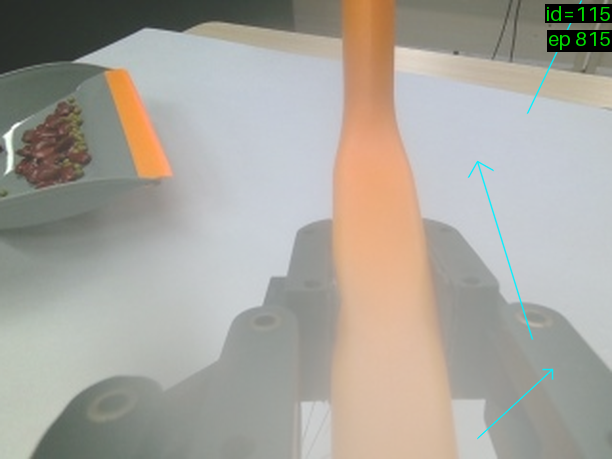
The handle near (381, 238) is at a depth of 0.095 m.
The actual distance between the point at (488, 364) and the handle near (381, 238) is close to 0.035 m.
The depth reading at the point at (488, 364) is 0.074 m.
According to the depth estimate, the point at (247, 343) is 0.067 m from the camera.
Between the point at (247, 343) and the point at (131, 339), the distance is 0.159 m.
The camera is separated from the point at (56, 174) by 0.285 m.
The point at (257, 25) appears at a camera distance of 1.176 m.
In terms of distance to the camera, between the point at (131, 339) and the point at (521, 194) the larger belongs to the point at (521, 194).
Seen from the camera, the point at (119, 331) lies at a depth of 0.208 m.
